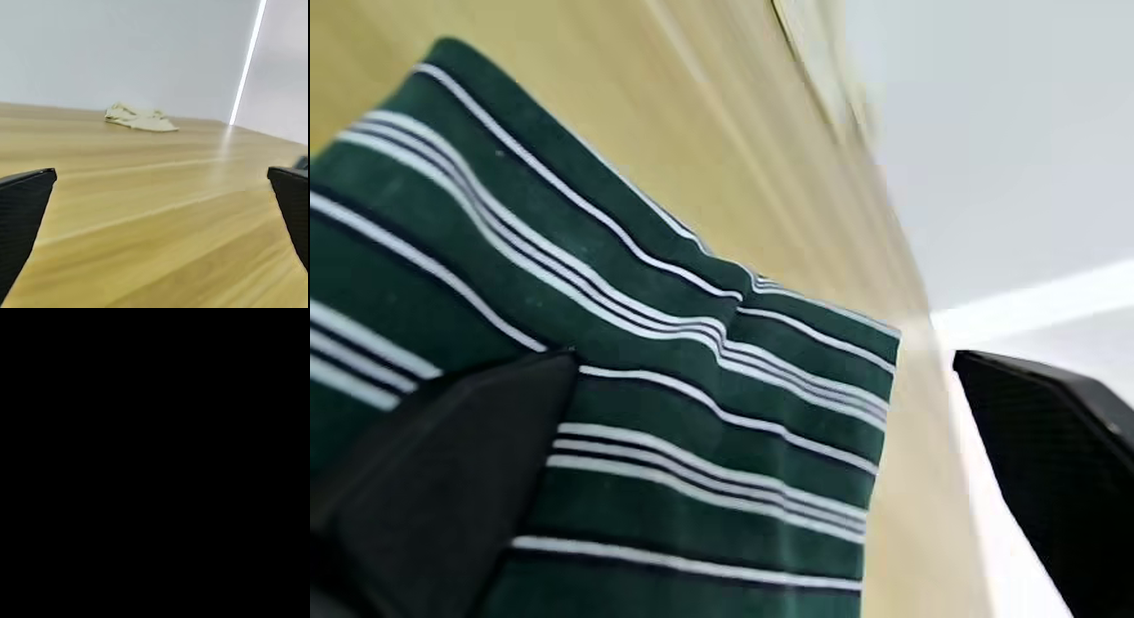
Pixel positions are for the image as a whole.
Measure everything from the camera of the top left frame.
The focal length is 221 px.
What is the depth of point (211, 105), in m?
0.98
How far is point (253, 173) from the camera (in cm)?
42.9
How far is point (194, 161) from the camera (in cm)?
43.7
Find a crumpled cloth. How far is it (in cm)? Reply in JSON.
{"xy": [138, 118], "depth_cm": 68.3}
